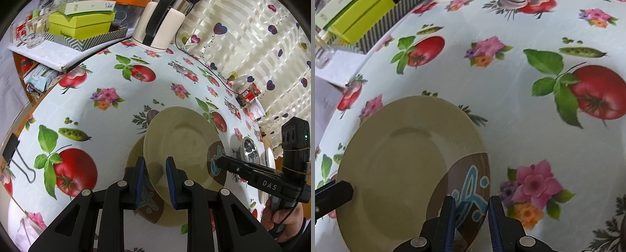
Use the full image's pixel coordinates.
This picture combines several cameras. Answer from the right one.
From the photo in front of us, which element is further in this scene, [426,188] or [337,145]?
[337,145]

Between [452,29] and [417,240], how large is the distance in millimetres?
300

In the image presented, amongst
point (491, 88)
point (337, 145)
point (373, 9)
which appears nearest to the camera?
point (491, 88)

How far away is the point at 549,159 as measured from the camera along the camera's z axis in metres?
0.159

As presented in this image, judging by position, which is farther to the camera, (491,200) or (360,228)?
(360,228)

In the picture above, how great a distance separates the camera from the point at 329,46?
49.9 centimetres

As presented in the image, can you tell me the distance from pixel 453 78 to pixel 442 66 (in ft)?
0.111

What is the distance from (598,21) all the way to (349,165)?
343 millimetres

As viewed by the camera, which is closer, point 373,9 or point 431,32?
point 431,32

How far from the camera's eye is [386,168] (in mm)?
163

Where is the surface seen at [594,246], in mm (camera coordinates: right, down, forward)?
(95, 87, 113)

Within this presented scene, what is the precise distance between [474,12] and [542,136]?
24.7cm

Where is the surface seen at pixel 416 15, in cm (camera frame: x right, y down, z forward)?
(-11.1, -23.6, 37.9)

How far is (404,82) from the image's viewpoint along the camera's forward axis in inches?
10.86

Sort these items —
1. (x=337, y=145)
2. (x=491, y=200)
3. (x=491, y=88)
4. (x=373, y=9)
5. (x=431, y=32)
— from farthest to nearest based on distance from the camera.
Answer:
(x=373, y=9) → (x=431, y=32) → (x=337, y=145) → (x=491, y=88) → (x=491, y=200)

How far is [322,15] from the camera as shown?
0.313 m

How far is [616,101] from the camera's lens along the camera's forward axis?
15.9 centimetres

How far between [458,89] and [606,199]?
0.185m

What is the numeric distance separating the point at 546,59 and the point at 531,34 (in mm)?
51

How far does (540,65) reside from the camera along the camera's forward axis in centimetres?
20.8

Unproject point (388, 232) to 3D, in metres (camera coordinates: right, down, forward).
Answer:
(-0.066, 0.084, 0.138)

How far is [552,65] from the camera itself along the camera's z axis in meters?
0.202

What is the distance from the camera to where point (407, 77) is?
0.279 meters
